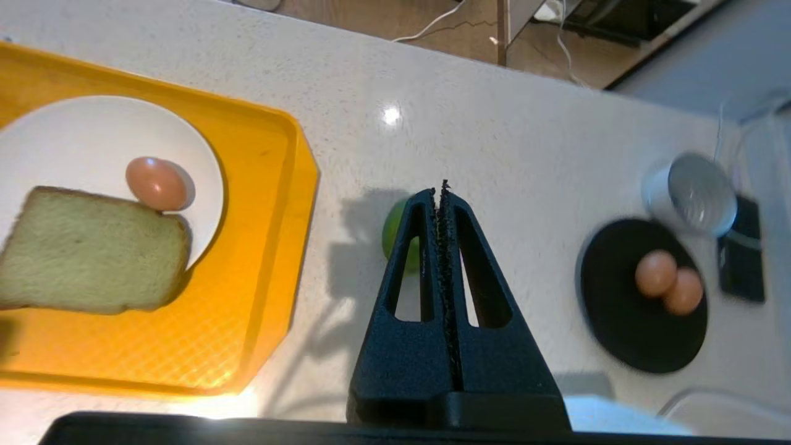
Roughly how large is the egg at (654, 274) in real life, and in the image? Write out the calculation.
True span ≈ 6.0 cm
Edge pixels: (639, 290), (672, 256)
Span in the image = sqrt((672 - 639)^2 + (290 - 256)^2) = 47 px
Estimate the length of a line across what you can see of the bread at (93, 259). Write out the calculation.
True span ≈ 10.2 cm
Edge pixels: (91, 311), (97, 195)
Span in the image = sqrt((97 - 91)^2 + (311 - 195)^2) = 116 px
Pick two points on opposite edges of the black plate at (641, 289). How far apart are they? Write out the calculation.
True span ≈ 19.8 cm
Edge pixels: (623, 219), (664, 372)
Span in the image = sqrt((664 - 623)^2 + (372 - 219)^2) = 158 px
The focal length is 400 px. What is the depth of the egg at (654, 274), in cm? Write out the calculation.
Depth = focal length * true span / span in the image = 400 * 6.0 / 47 = 51.1 cm
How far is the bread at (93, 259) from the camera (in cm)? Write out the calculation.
Depth = focal length * true span / span in the image = 400 * 10.2 / 116 = 35.2 cm
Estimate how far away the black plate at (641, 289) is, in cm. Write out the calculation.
Depth = focal length * true span / span in the image = 400 * 19.8 / 158 = 50.1 cm
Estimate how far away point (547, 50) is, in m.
1.730
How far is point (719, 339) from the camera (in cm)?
54.6
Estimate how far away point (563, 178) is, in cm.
53.7
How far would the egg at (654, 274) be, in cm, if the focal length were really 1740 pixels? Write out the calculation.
Depth = focal length * true span / span in the image = 1740 * 6.0 / 47 = 222.1 cm
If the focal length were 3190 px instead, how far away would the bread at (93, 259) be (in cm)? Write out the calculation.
Depth = focal length * true span / span in the image = 3190 * 10.2 / 116 = 280.5 cm
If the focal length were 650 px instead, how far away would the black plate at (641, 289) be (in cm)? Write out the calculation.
Depth = focal length * true span / span in the image = 650 * 19.8 / 158 = 81.5 cm
